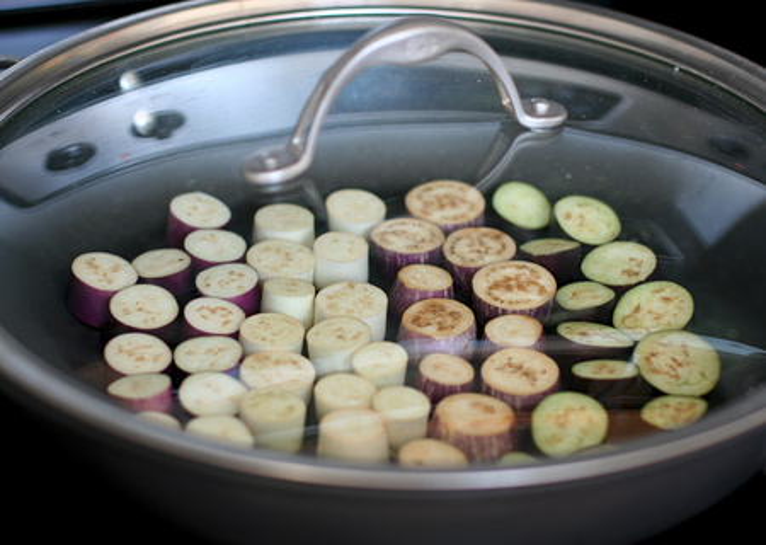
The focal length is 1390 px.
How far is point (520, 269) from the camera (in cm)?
63.2
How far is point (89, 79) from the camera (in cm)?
69.2
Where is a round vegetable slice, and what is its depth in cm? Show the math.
Position in the image: (678, 363)
Edge pixels: (635, 349), (719, 375)
Span in pixels = √((719 - 635)² + (375 - 349)²) = 88 px
Real span ≈ 3.7 cm
Distance from the camera = focal length × real span / span in pixels = 1390 × 3.7 / 88 = 58.4 cm
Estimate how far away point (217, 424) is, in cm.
54.1
